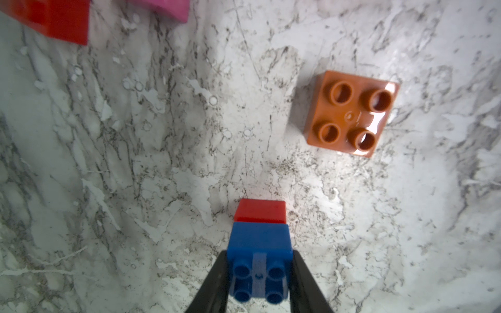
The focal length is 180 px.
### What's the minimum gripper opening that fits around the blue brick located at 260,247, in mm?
Around 30 millimeters.

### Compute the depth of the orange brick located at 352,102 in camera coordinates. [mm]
Around 75 millimeters.

